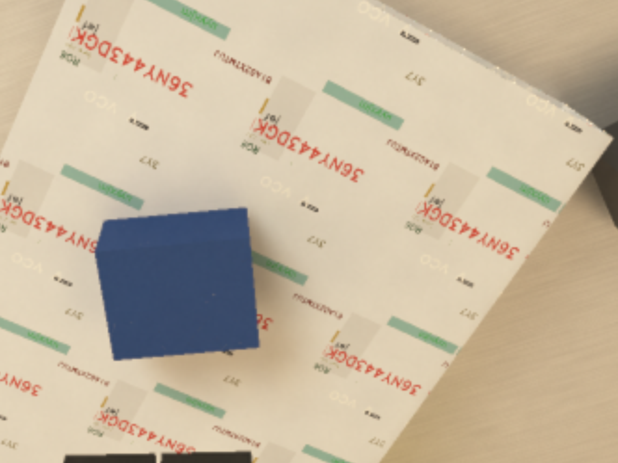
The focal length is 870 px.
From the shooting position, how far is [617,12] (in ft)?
0.91

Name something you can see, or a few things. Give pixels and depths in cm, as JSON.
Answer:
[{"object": "book", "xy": [218, 118], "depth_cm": 24.0}, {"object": "block", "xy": [177, 283], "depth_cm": 23.3}]

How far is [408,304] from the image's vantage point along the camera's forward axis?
0.27 m

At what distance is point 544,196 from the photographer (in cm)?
25.9

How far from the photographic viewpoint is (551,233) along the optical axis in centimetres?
30.4

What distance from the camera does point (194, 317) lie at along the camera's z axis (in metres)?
0.24

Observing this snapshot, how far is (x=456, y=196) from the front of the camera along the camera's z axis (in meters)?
0.26

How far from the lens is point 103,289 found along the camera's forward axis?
0.23 m
